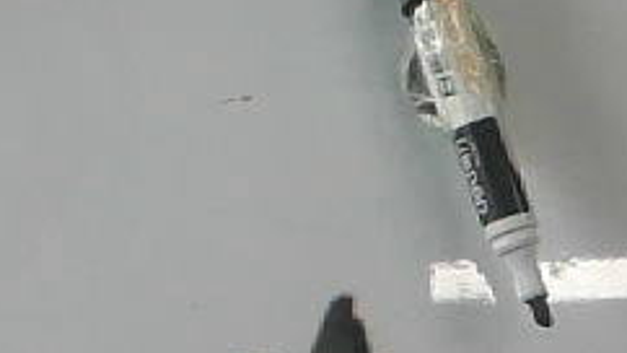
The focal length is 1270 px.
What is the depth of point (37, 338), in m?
0.369
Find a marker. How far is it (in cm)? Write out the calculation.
Location: (467, 102)
Edge pixels: (416, 108), (505, 90)
Size in pixels = √((505 − 416)² + (108 − 90)²) = 91 px
Physical size ≈ 2.6 cm
Depth = focal length × physical size ÷ size in pixels = 1270 × 2.6 ÷ 91 = 36.3 cm
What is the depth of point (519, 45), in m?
0.381
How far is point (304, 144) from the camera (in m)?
0.377
